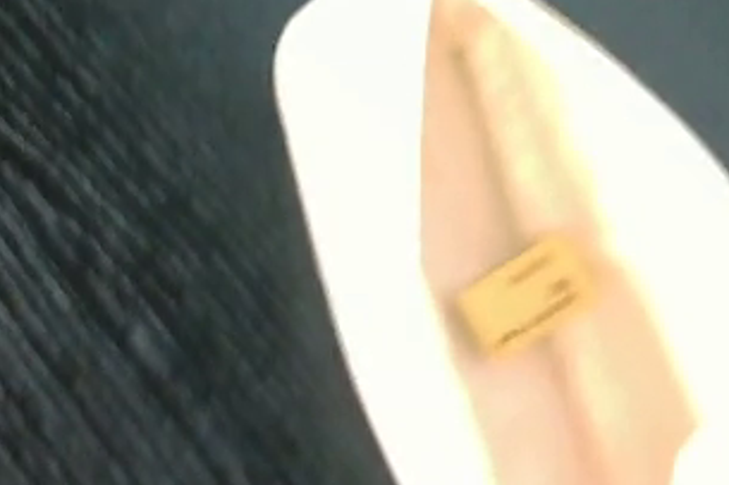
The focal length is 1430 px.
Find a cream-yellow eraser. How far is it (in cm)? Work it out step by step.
Location: (527, 299)
Endpoints: (467, 334), (585, 261)
Size in pixels = √((585 − 467)² + (334 − 261)²) = 139 px
Real size ≈ 3.9 cm
Depth = focal length × real size ÷ size in pixels = 1430 × 3.9 ÷ 139 = 40.1 cm
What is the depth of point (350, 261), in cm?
35.1
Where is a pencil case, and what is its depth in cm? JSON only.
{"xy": [357, 223], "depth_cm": 34.8}
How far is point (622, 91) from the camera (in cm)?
34.4
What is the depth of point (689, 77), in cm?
43.7
